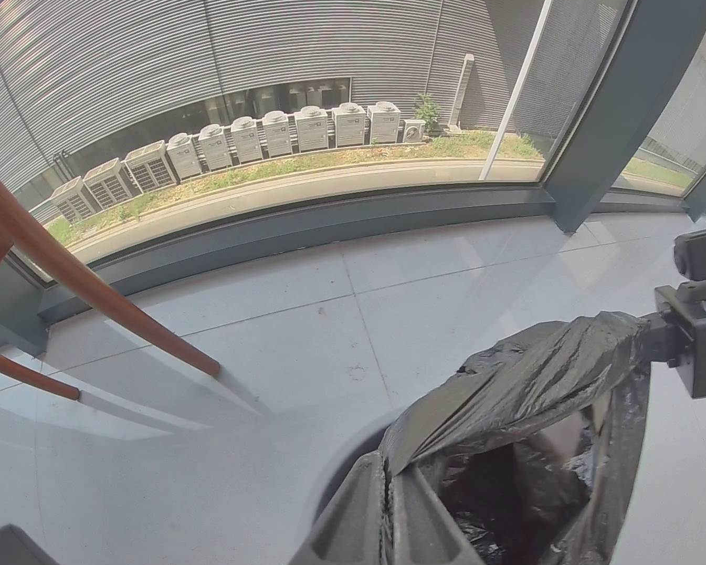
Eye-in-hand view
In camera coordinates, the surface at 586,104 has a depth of 19 in.
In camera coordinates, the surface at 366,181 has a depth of 24 in.
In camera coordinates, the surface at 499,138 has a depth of 23 in.
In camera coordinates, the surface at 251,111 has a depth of 17 in.
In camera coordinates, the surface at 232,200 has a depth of 22 in.
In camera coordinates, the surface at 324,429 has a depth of 15 in.
